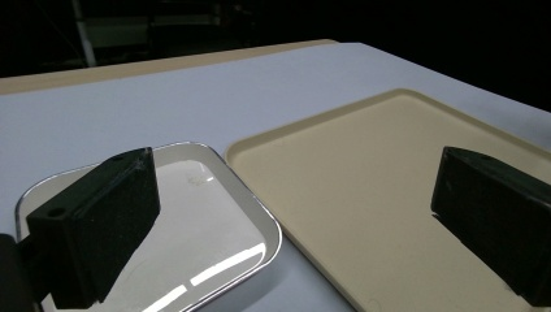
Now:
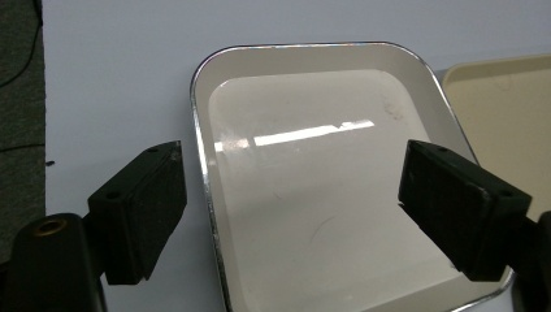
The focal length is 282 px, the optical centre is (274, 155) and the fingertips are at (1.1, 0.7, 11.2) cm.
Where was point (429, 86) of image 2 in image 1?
[217, 159]
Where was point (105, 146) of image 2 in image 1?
out of view
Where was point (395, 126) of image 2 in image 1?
[197, 190]
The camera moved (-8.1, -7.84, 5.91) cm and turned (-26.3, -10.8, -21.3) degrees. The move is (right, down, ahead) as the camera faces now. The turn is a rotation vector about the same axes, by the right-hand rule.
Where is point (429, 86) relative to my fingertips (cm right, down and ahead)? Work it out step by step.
In image 1: (217, 159)
Lens distortion: small
With the camera's turn undone = (217, 159) rotated by (26.3, 10.8, 21.3) degrees = (296, 11)
Disparity in x = 296 − 429 = -133 px
Pixels from centre = 296 − 274 = 22 px
Depth = (focal length × move right − pixels from centre × move ahead) ÷ disparity = (282 × (-8.1) − 22 × 5.91) ÷ (-133) = (-2284.2 − 130.02) ÷ (-133) = -2414.22 ÷ (-133) = 18.2 cm
Right of the camera ≈ 10.2 cm
Down from the camera ≈ -4.5 cm
From the fingertips = (right, down, depth) − fingertips = (10.2, -4.5, 18.2) − (1.1, 0.7, 11.2) = (9.1, -5.2, 7.0) cm
Would the fingertips close on that exact spot? no
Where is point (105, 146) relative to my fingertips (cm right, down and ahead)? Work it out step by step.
In image 1: out of view, so can't triangulate
Depth by eye ≈ 14.1 cm
Right of the camera = (x − centre x) × depth ÷ focal length = (105 − 274) × 14.1 ÷ 282 = -8.5 cm
Down from the camera = (y − centre y) × depth ÷ focal length = (146 − 155) × 14.1 ÷ 282 = -0.4 cm
From the fingertips = (right, down, depth) − fingertips = (-8.5, -0.4, 14.1) − (1.1, 0.7, 11.2) = (-9.6, -1.1, 2.9) cm
Would the fingertips close on that exact spot? no
